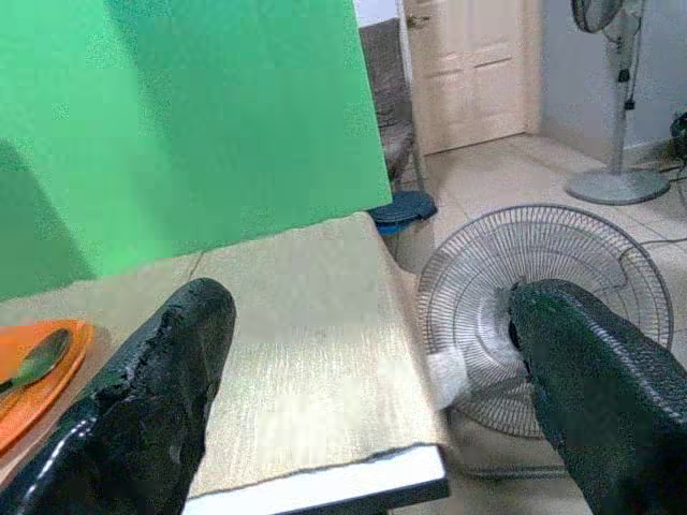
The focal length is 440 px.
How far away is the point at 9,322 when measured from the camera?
0.515m

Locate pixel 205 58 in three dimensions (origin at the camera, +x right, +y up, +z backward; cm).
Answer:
(-14.1, 19.9, -43.8)

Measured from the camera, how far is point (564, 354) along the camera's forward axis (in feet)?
0.258

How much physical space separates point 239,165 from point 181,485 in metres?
0.452

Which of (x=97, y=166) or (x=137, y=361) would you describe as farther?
(x=97, y=166)

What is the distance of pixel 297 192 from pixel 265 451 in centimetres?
31.2

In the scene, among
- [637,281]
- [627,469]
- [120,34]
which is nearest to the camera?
[627,469]

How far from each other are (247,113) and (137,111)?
0.117 meters

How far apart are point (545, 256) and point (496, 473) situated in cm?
43.8

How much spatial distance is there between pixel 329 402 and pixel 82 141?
15.90 inches

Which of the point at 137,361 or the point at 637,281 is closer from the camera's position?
the point at 137,361

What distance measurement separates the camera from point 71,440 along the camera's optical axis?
56mm

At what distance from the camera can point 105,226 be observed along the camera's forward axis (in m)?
0.523

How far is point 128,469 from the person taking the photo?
2.39 inches

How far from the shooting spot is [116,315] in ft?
1.494

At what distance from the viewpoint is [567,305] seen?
0.080m

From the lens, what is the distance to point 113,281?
53.8 cm

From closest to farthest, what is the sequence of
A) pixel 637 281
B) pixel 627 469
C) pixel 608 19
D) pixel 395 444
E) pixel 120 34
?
pixel 627 469 < pixel 395 444 < pixel 120 34 < pixel 637 281 < pixel 608 19

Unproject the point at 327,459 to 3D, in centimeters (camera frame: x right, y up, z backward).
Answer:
(-1.0, -11.9, -25.0)

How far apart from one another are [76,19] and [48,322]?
0.999 feet

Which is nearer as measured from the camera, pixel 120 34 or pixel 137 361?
pixel 137 361

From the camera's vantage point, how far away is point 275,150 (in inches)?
19.09

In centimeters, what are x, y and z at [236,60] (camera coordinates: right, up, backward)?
(-11.0, 19.7, -43.9)
